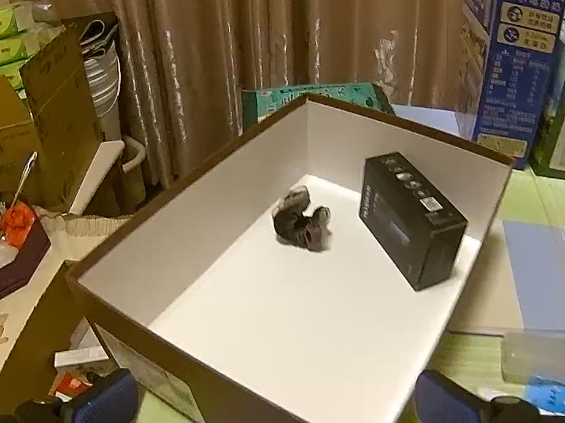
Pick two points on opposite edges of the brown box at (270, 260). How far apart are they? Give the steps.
Actual size ≈ 28.1 cm
Edge pixels: (148, 204), (439, 339)
Size in the image = sqrt((439 - 148)^2 + (339 - 204)^2) = 321 px
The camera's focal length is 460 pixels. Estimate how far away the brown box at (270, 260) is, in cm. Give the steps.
Depth = focal length * actual size / size in the image = 460 * 28.1 / 321 = 40.3 cm
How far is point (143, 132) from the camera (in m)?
1.656
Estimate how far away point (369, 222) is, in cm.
49.1
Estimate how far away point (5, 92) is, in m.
0.830
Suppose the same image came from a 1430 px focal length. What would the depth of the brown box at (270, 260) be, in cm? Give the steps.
Depth = focal length * actual size / size in the image = 1430 * 28.1 / 321 = 125.2 cm
